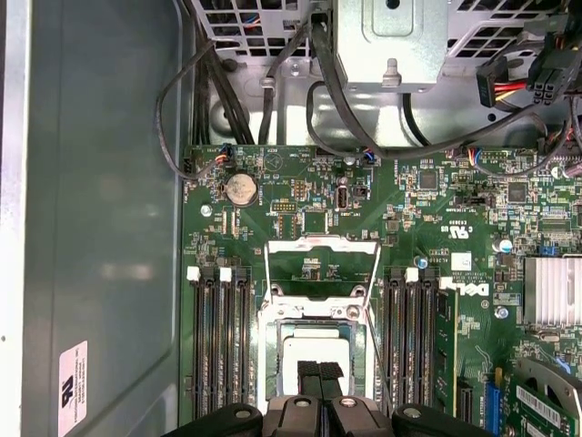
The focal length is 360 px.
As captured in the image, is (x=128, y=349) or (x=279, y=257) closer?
(x=128, y=349)

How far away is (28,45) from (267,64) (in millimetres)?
184

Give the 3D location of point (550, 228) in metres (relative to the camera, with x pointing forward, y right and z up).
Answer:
(0.233, 0.171, -0.003)

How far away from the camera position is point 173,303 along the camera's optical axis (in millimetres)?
233

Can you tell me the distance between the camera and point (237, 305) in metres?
0.237

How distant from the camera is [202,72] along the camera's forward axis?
0.252 m

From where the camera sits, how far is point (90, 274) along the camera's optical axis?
141 mm

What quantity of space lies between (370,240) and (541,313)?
11.4cm

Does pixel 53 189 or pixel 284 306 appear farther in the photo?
pixel 284 306

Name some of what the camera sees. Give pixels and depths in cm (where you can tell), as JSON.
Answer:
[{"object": "case wall", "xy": [100, 228], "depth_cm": 14.7}, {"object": "cpu cover", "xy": [323, 242]}]

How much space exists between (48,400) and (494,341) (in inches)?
9.60

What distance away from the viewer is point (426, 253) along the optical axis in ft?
0.774

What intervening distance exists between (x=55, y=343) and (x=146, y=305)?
0.244 feet

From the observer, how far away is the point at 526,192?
9.22 inches

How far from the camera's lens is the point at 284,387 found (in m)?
0.230

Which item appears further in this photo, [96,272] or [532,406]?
[532,406]

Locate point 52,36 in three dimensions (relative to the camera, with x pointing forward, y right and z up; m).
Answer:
(0.105, -0.070, 0.055)

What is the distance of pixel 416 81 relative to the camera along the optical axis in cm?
15.7
